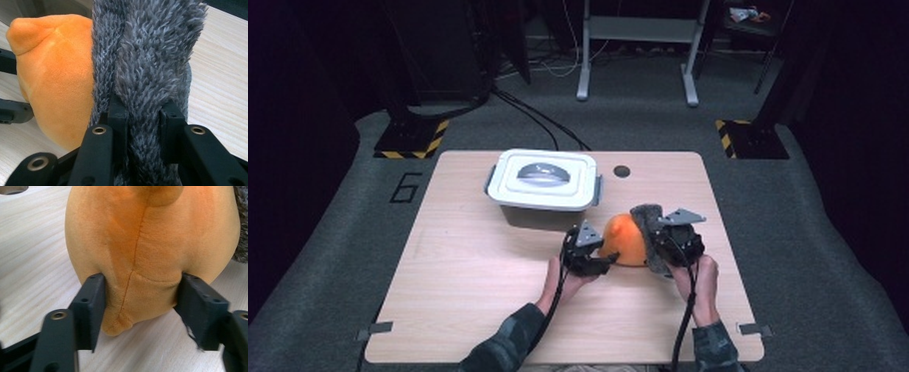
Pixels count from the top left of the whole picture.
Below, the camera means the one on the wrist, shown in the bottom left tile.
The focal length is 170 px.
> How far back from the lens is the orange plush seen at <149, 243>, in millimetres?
Approx. 91 millimetres
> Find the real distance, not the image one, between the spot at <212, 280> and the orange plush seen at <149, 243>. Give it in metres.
Approx. 0.051 metres
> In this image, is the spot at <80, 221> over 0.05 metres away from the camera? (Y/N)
Y
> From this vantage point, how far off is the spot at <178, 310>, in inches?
Approx. 3.9 inches
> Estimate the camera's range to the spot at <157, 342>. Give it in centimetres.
Approx. 13.7 centimetres
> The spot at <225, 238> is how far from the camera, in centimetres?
Approx. 9.2 centimetres
